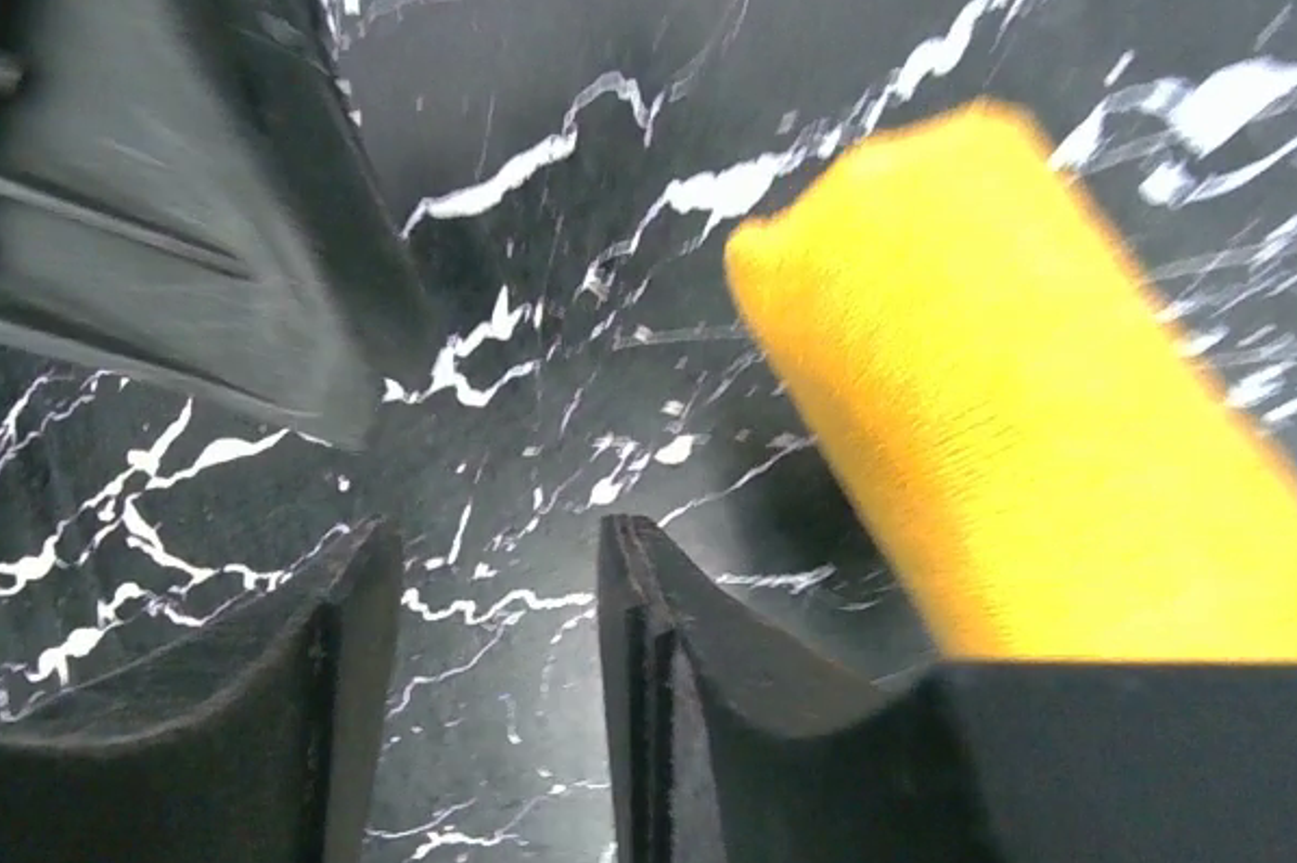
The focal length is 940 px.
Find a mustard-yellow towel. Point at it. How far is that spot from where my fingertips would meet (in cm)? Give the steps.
Where the fingertips would meet: at (497, 532), depth: about 14.9 cm
Mustard-yellow towel: at (1100, 532), depth: about 14.1 cm
Forward = object depth - fingertip depth = 14.1 - 14.9 = -0.8 cm
Right of the fingertips: about 9.1 cm
Down from the fingertips: about -0.1 cm
Distance = sqrt(forward^2 + right^2 + down^2) = sqrt((-0.8)^2 + 9.1^2 + (-0.1)^2) = 9.1 cm
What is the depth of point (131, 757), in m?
0.062
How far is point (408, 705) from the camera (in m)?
0.270
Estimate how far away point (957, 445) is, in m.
0.150
